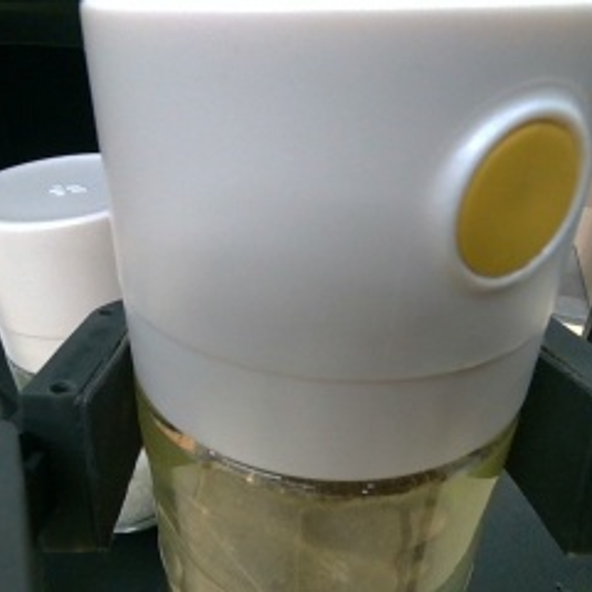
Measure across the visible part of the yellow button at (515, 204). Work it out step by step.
True size ≈ 1.2 cm
Edge pixels: (481, 273), (556, 123)
Size in the image = √((556 − 481)² + (273 − 123)²) = 168 px
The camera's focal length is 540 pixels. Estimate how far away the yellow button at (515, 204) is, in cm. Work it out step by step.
Distance from the camera = focal length × true size ÷ size in the image = 540 × 1.2 ÷ 168 = 3.9 cm
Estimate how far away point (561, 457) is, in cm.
7.1
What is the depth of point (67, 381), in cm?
6.8
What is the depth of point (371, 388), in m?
0.048
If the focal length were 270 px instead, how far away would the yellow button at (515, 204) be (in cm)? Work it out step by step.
Distance from the camera = focal length × true size ÷ size in the image = 270 × 1.2 ÷ 168 = 1.9 cm
